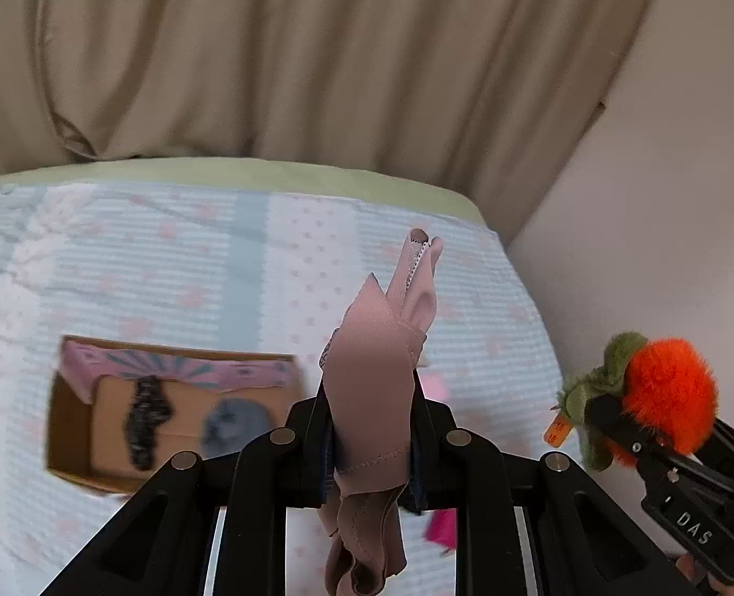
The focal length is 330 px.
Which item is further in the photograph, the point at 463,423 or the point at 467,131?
the point at 467,131

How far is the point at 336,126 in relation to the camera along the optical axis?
0.729m

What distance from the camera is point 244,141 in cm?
73.0

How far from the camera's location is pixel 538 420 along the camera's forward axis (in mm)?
495

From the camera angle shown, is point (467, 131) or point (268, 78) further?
point (467, 131)

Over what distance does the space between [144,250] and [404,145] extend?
664mm

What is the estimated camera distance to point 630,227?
51.6cm

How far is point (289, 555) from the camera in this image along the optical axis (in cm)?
30.2

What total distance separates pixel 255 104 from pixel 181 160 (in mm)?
223

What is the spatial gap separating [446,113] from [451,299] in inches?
18.89

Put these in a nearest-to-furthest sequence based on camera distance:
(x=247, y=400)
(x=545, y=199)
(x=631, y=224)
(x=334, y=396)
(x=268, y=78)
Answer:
1. (x=334, y=396)
2. (x=247, y=400)
3. (x=631, y=224)
4. (x=268, y=78)
5. (x=545, y=199)

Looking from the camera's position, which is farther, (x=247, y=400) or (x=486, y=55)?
(x=486, y=55)

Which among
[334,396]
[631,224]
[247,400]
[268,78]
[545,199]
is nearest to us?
[334,396]

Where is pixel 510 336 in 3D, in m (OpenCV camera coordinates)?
(0.276, 0.074, 0.586)

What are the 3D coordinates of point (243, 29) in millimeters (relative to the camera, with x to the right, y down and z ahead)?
(-263, -564, 477)

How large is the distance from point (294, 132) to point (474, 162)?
0.489 meters

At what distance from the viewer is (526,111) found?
2.098 feet

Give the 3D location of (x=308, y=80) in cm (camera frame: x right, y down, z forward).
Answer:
(-13.3, -49.0, 61.3)

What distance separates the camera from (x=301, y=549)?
0.311m

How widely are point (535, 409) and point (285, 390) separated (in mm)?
426

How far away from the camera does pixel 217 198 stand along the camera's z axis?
23.23 inches

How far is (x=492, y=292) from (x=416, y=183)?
356 millimetres

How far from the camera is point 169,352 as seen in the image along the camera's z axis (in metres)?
0.391
